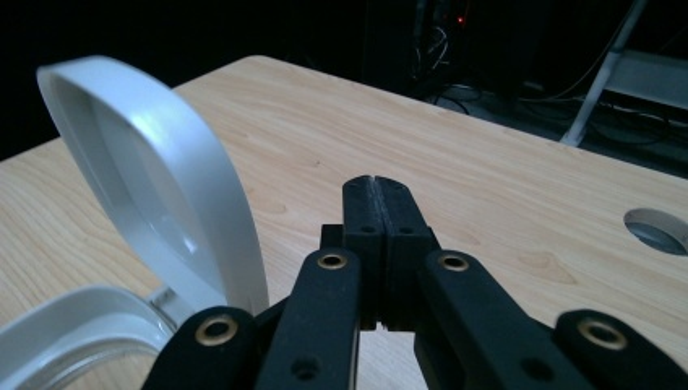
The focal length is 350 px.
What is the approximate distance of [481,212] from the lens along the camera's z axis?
0.30 m

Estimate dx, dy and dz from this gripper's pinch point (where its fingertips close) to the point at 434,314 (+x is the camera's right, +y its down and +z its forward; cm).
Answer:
(1.0, 1.8, -4.1)

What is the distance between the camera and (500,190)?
31.9 cm

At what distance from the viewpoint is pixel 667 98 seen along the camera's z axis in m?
0.94

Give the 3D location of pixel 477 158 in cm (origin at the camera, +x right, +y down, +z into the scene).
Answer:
(13.6, -3.7, 35.7)

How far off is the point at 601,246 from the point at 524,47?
2.778 ft

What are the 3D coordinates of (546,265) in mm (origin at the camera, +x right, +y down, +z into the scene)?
(149, 52, 259)

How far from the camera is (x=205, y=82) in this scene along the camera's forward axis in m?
0.50

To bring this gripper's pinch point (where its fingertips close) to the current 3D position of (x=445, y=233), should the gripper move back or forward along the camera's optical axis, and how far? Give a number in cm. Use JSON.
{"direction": "forward", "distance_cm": 17.1}

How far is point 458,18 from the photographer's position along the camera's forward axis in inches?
42.25

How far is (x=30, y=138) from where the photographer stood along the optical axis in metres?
0.63

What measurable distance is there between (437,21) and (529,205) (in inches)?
39.22

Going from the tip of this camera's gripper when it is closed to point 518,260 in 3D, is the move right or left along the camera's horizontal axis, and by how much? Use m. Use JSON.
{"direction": "right", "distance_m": 0.122}

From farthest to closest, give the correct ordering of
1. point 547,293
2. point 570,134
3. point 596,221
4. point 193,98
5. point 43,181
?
point 570,134 → point 193,98 → point 43,181 → point 596,221 → point 547,293

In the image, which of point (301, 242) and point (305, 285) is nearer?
point (305, 285)

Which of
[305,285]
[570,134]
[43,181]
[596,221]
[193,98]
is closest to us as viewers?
[305,285]

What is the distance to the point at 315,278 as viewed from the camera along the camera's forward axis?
6.9 cm

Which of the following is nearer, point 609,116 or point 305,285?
point 305,285

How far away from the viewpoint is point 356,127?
40.3 centimetres

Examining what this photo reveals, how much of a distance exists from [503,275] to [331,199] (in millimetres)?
151

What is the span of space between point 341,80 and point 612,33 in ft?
3.00

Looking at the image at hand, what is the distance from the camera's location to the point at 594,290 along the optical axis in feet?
0.80

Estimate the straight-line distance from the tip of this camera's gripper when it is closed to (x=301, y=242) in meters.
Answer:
0.17

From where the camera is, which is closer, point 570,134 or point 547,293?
point 547,293

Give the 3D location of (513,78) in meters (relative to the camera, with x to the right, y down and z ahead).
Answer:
(0.487, -0.331, 1.005)

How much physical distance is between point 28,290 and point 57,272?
1.9 cm

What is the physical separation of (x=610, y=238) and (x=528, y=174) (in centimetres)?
8.7
